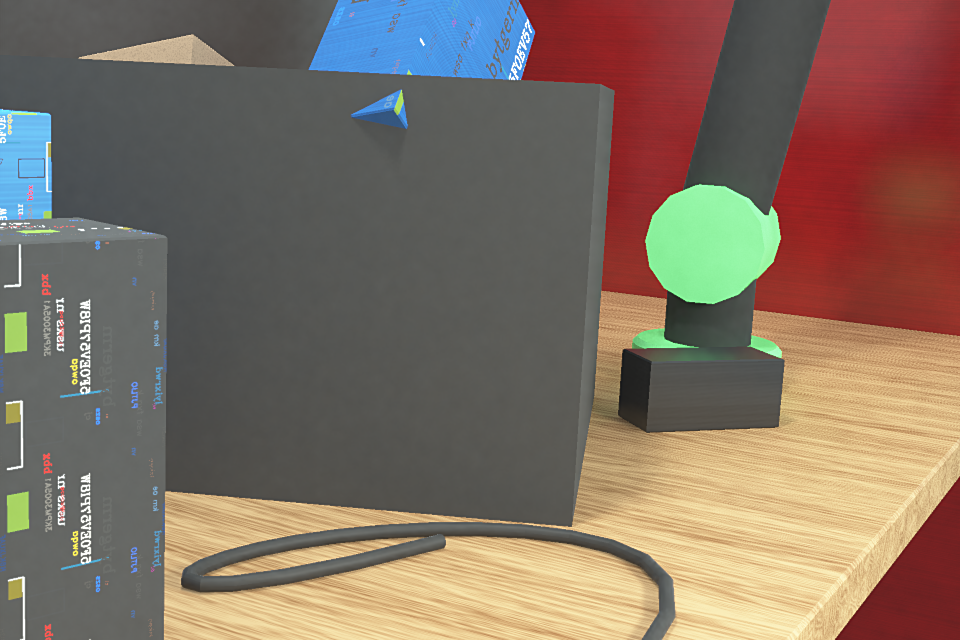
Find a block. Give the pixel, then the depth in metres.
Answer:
(700,388), 0.851 metres

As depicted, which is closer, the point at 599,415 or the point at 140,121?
the point at 140,121

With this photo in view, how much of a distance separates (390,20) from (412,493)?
9.59 inches

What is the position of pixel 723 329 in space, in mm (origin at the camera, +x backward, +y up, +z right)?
(-961, -7, 181)

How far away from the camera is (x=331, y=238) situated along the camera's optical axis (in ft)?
2.105

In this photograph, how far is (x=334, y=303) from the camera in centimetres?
64.7

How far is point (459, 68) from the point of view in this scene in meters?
0.679

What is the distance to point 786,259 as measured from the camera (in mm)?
1364

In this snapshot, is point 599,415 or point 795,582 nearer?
point 795,582

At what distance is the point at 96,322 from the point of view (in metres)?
0.425

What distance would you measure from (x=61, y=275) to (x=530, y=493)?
30.3 cm

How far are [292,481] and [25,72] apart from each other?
246 millimetres

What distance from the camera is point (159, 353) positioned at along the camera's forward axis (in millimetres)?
444

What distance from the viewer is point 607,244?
4.803 feet

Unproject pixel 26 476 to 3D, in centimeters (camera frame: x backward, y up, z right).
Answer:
(-41.6, -5.0, -14.6)

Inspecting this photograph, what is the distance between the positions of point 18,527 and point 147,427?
0.176 feet

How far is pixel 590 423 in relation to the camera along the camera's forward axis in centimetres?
86.2

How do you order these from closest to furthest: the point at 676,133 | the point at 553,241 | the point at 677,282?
the point at 553,241 < the point at 677,282 < the point at 676,133
